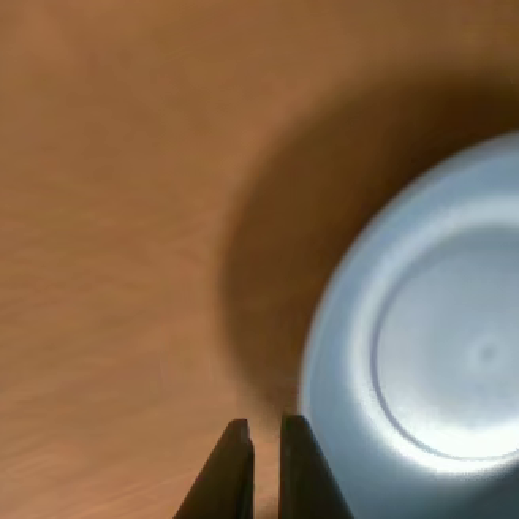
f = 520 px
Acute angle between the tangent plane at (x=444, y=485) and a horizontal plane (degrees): 34 deg
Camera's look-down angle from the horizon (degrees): 80 deg
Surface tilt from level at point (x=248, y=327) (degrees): 0 deg
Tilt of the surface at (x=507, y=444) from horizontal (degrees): 6 deg
